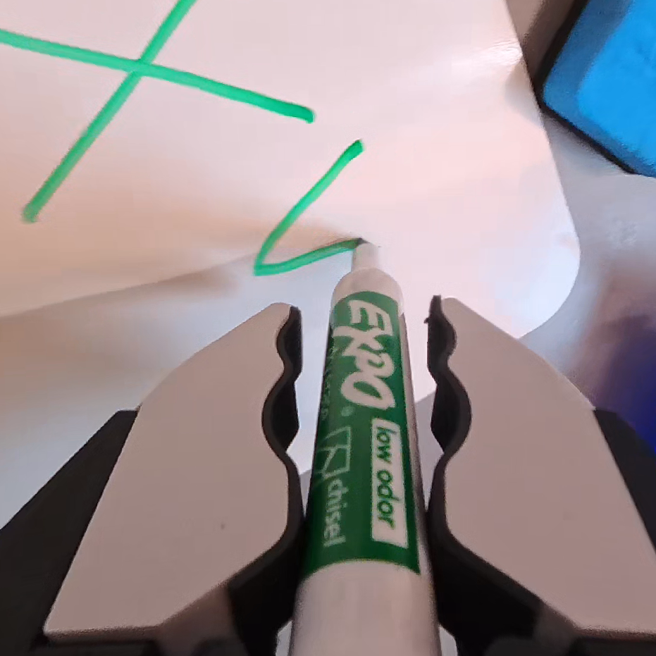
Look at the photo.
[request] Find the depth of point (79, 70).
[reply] 12.9 cm
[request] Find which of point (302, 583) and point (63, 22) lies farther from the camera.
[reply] point (63, 22)
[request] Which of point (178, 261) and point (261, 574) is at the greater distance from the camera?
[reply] point (178, 261)
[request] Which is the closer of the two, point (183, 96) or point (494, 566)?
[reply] point (494, 566)
